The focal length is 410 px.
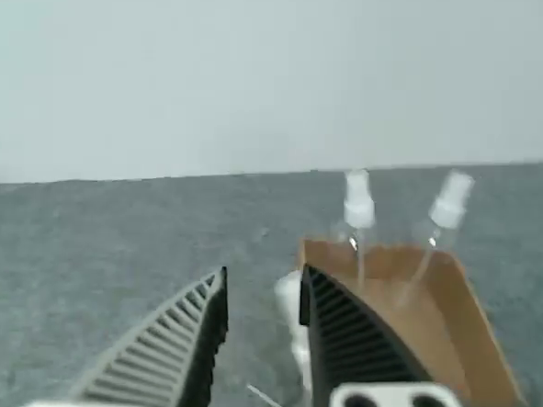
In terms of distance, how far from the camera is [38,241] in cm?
38.6

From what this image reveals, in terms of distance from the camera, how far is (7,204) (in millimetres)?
418

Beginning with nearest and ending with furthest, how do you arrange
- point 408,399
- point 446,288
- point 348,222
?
point 408,399 → point 348,222 → point 446,288

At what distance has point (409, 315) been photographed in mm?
371

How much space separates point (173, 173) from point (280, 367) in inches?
10.81

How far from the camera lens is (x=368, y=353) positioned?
89 millimetres

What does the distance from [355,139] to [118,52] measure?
11.14 inches

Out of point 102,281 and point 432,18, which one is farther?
point 432,18

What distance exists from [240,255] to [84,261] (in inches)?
5.47

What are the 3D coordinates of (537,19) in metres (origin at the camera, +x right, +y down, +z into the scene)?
(0.291, -0.201, 0.454)

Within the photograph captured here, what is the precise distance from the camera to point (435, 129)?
525 mm

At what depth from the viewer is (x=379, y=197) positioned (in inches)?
19.23

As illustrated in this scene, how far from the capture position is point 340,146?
51.9cm

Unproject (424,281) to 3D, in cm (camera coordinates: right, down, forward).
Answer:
(14.6, 7.5, 39.4)

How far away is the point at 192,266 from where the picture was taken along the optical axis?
1.245ft

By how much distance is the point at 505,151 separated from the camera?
57.0cm

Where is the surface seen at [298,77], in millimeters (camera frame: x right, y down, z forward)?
(29, -136, 451)

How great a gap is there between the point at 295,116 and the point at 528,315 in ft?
1.011

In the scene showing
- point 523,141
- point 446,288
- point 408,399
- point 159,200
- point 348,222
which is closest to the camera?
point 408,399

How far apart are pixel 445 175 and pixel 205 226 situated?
31.8cm

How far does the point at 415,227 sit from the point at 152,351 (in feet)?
1.347

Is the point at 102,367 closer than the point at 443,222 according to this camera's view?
Yes

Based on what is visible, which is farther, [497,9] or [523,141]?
[523,141]
